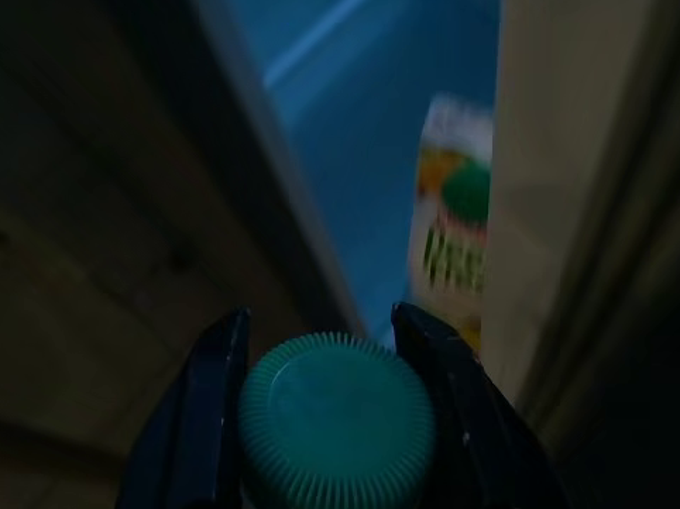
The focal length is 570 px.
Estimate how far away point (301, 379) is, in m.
0.086
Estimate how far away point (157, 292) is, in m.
0.868
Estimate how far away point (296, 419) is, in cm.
8.1
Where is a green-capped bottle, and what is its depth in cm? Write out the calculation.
Pixel: (333, 440)
Edges: (243, 471), (426, 471)
Size in the image = 426 - 243 = 183 px
Real size ~ 2.6 cm
Distance from the camera = focal length * real size / size in the image = 570 * 2.6 / 183 = 8.1 cm
